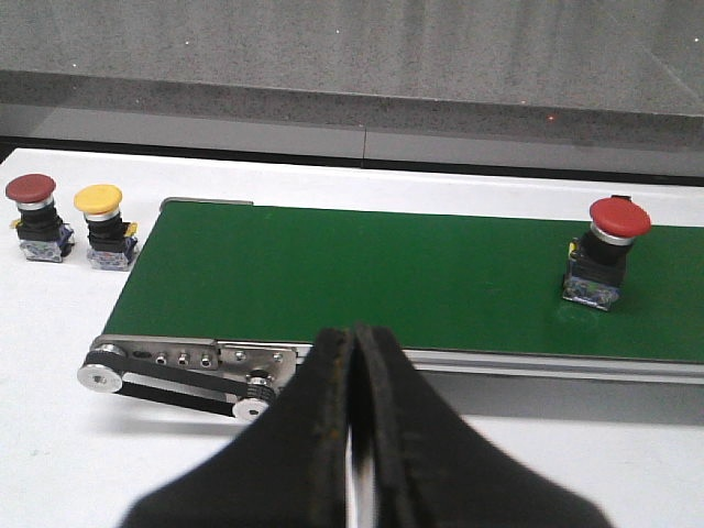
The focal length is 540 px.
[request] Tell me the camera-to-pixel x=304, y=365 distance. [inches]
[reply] 4 inches.
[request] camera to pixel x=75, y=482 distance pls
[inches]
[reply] 14 inches.
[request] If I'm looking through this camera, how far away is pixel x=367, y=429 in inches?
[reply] 4 inches.
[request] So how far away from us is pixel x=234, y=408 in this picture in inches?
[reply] 14 inches.
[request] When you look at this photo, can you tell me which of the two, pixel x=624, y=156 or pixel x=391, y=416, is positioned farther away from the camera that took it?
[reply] Pixel x=624, y=156.
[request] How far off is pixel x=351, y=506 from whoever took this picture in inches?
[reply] 4 inches.
